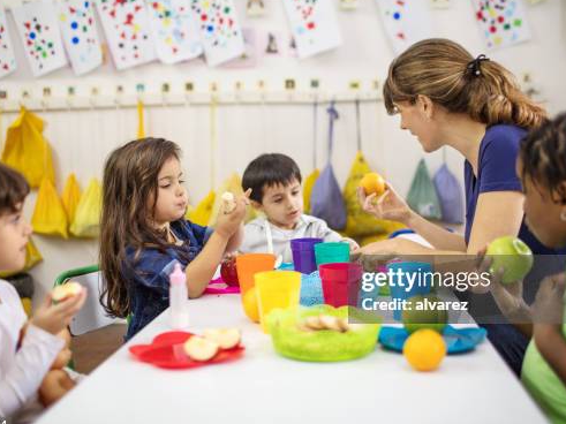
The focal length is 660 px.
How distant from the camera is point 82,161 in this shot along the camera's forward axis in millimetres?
3726

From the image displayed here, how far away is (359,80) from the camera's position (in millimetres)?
3560

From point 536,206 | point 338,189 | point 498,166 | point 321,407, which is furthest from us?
point 338,189

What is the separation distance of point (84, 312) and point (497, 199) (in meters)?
1.12

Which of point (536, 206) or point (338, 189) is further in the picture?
point (338, 189)

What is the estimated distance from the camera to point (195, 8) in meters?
3.55

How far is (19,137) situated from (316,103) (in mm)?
1661

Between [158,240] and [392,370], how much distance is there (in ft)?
3.01

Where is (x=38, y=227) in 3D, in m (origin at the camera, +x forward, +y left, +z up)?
(3.60, 1.34, -0.09)

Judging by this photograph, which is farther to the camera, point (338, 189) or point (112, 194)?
point (338, 189)

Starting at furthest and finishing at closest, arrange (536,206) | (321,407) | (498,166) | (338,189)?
(338,189) → (498,166) → (536,206) → (321,407)

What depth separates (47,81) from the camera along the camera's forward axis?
12.2ft

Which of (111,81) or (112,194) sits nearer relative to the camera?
(112,194)

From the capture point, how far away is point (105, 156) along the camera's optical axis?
12.2 feet

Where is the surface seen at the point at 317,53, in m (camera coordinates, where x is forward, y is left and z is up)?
(3.56, -0.19, 0.86)

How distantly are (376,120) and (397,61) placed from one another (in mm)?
1695

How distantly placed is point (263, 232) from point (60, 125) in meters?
1.69

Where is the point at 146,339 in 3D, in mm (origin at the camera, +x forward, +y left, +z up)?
(1219, 253, -237)

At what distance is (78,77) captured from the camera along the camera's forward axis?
3.69 metres

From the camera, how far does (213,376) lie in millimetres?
1014

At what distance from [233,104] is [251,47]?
321 mm

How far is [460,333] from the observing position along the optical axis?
116 cm

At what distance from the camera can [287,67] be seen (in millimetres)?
3577
